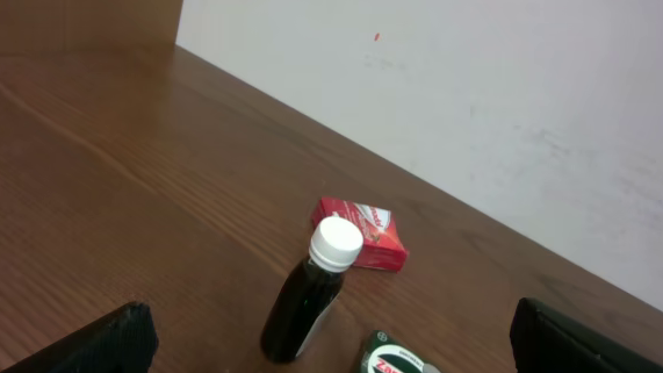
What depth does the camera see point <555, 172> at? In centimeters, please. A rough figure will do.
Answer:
It's 56 centimeters away.
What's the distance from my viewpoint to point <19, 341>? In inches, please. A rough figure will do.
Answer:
Depth: 8 inches.
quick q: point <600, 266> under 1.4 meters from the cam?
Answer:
Yes
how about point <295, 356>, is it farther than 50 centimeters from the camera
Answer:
No
